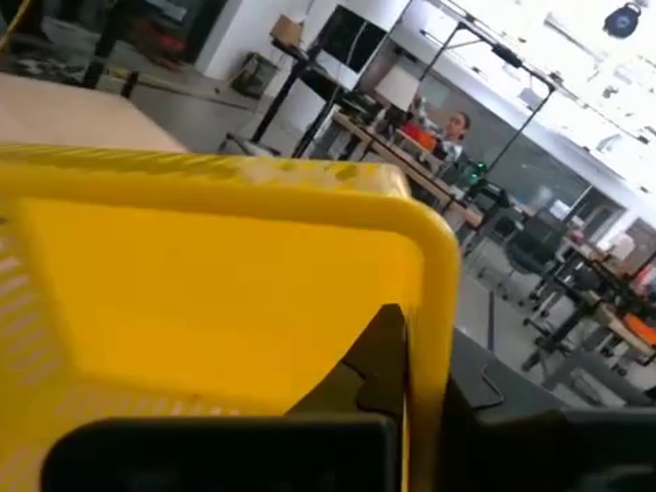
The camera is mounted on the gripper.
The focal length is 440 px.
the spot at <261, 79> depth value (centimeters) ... 480
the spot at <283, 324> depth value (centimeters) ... 16
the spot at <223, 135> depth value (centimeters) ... 404
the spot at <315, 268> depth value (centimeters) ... 15
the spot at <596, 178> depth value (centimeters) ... 407
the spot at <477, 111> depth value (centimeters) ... 415
